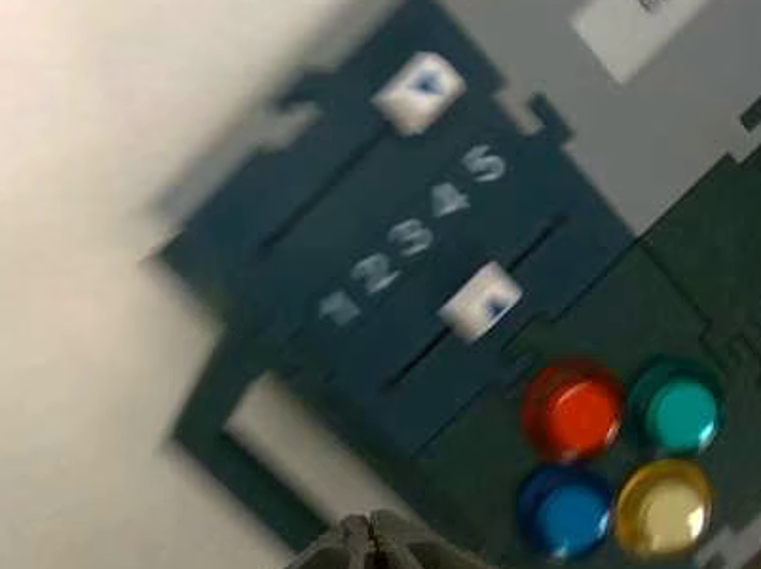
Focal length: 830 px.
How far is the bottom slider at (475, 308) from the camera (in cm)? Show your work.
True span ≈ 2.4 cm
Endpoints: (453, 331), (509, 275)
Span in the image = √((509 − 453)² + (331 − 275)²) = 79 px
Depth = focal length × true span ÷ span in the image = 830 × 2.4 ÷ 79 = 25.2 cm
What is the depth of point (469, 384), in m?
0.256
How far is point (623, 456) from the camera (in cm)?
26.6
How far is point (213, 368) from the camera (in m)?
0.247
